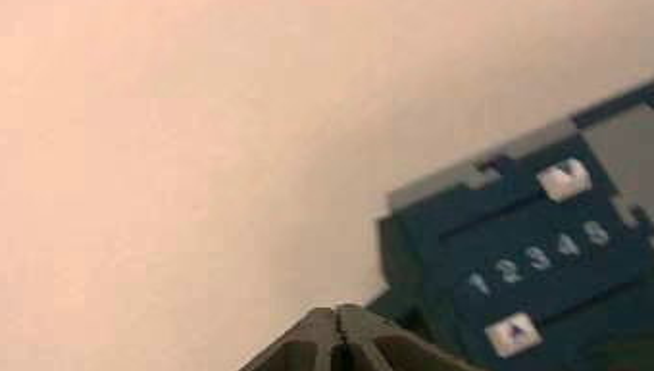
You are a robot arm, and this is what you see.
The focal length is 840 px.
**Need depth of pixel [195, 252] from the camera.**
Approximately 50.6 cm.

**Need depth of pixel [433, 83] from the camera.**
Approximately 54.0 cm.

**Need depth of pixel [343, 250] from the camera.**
Approximately 49.9 cm.

